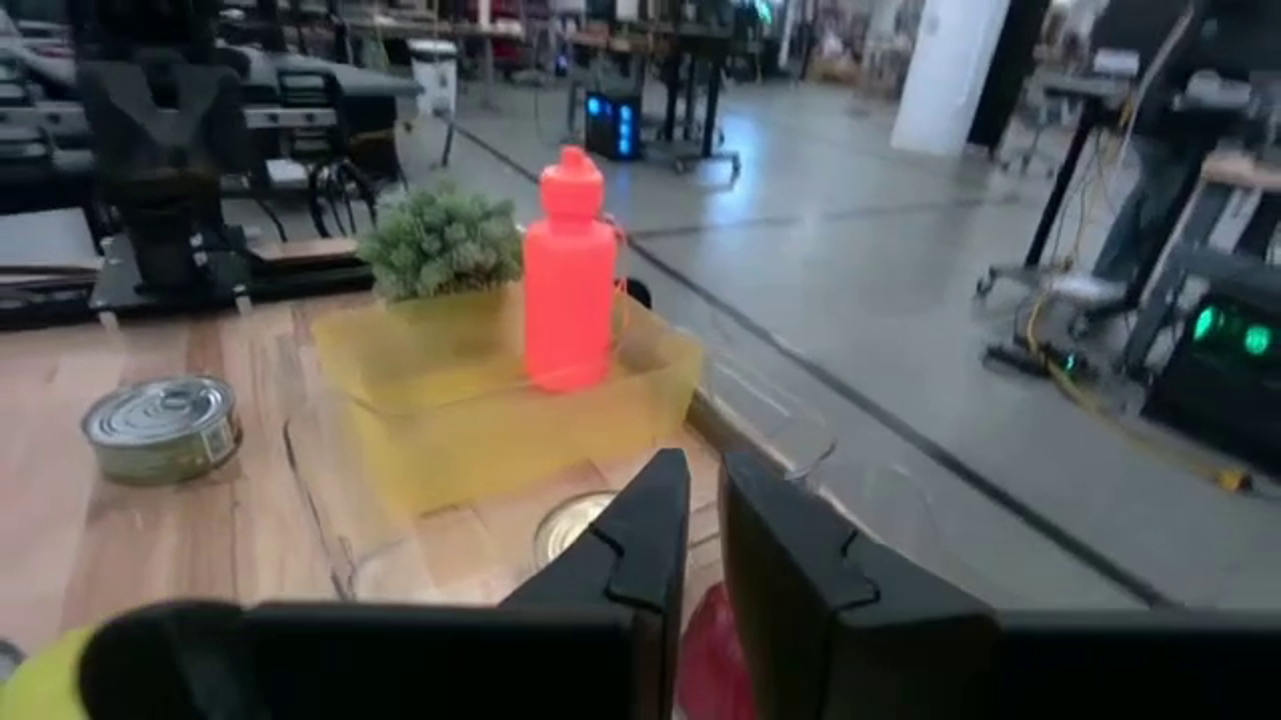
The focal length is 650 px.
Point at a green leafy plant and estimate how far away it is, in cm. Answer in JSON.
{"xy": [443, 243], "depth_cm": 54.5}
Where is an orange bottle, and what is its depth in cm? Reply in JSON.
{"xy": [571, 241], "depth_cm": 49.5}
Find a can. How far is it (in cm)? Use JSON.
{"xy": [163, 429], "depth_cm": 42.0}
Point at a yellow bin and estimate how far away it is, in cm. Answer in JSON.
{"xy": [465, 433], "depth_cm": 40.4}
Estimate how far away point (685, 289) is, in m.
3.023
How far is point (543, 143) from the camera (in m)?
5.225
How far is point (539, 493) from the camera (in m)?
0.449
